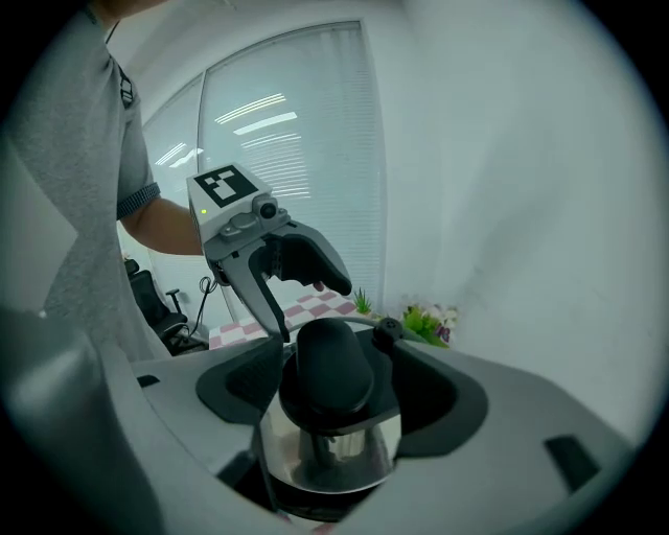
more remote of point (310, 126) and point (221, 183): Point (310, 126)
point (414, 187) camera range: 61.5 centimetres
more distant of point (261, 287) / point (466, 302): Point (466, 302)
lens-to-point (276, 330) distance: 11.1 centimetres
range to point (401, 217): 66.7 centimetres
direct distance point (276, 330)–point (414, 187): 74.6 centimetres
